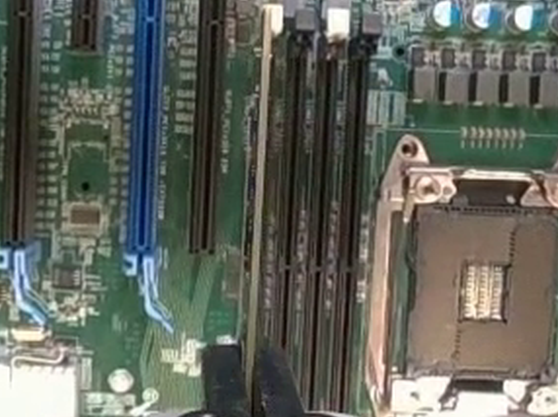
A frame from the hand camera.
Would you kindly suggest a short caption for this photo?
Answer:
Gripper holding a thin board over computer hardware
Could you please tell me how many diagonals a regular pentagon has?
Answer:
A regular pentagon has five diagonals.
Find the depth of the empty CPU socket at [482, 277]. Answer in a sentence.
Answer:
The distance from the camera to the empty CPU socket at [482, 277] is 10.6 inches.
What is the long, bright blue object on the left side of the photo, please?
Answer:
It is an expansion card slot with a blue latch at its lower end.
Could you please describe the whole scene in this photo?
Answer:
A green computer motherboard fills the view, with black and blue expansion slots on the left, a row of memory slots in the middle and a CPU socket in a metal frame on the right. Dark gripper fingers at the bottom hold a thin board, seen edge-on, near the memory slots.
How far is the empty CPU socket at [482, 277] from the motherboard at [84, 166]? Answer in a sentence.
Answer:
The vector from the empty CPU socket at [482, 277] to the motherboard at [84, 166] has a length of 5.4 inches.
